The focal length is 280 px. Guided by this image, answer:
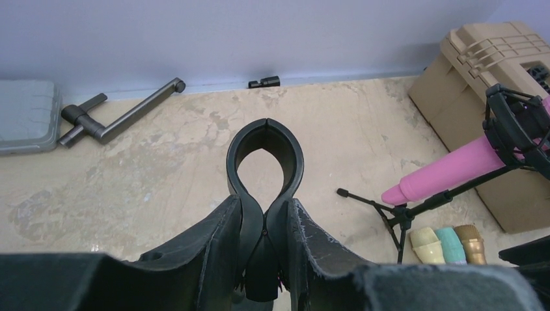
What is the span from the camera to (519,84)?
0.510 m

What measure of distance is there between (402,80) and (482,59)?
0.240m

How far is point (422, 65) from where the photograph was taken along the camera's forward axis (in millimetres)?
810

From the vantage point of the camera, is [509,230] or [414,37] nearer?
[509,230]

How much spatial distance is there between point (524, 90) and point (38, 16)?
80.8 centimetres

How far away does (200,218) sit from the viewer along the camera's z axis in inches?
18.02

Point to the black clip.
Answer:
[265, 159]

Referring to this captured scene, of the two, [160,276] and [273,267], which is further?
[273,267]

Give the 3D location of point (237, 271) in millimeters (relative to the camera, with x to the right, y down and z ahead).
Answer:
(-18, 56, 135)

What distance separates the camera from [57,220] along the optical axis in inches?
16.02

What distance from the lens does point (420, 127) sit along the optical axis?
700 millimetres

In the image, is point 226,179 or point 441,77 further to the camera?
point 441,77

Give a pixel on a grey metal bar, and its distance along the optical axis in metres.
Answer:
(122,120), 0.483 metres

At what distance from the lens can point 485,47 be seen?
546 mm

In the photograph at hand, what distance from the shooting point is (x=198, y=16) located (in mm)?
476

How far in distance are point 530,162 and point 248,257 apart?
229 mm

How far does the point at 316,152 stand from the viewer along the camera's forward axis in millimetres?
581

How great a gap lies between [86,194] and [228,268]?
0.435 meters

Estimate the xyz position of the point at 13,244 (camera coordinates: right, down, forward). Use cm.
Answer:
(-35.4, 12.2, 38.1)
